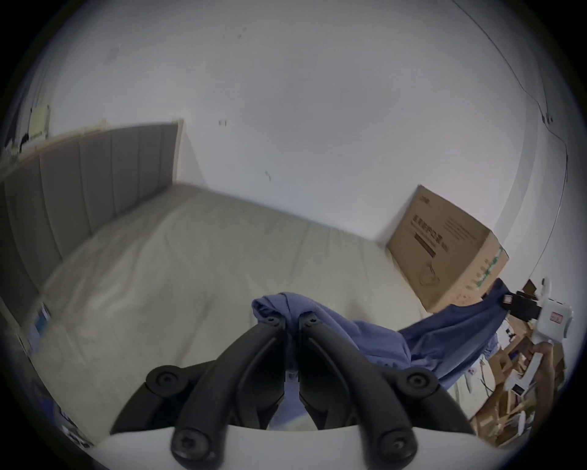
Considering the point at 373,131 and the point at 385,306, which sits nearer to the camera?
the point at 385,306

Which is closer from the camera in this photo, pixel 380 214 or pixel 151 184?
pixel 151 184

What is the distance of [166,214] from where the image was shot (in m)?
0.623

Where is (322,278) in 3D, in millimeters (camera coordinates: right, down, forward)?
(108, 160, 627)

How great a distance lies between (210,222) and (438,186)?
1441 millimetres

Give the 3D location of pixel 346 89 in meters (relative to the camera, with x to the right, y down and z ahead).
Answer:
(0.276, -0.770, 0.675)

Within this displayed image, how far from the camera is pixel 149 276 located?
0.372 m

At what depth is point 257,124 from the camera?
78.6 cm

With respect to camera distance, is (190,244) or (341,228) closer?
(190,244)

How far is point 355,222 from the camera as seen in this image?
1.083m

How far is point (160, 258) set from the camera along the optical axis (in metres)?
0.437

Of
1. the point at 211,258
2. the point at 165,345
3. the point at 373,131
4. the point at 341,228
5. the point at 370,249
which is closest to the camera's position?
the point at 165,345

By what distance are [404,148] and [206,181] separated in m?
1.212

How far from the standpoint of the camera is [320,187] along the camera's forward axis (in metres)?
0.969

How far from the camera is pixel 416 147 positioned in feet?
2.664

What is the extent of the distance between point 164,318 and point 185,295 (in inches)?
3.42

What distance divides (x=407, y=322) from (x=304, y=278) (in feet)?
1.548

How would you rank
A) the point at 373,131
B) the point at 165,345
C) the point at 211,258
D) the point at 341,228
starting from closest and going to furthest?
1. the point at 165,345
2. the point at 211,258
3. the point at 373,131
4. the point at 341,228

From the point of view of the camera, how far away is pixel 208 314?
1.207 feet

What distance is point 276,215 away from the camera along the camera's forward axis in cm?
94.5

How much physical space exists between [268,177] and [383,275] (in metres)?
0.812

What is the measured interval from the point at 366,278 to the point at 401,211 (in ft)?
2.093

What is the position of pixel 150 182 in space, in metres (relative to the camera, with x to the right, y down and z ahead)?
(-0.718, -0.269, 0.652)
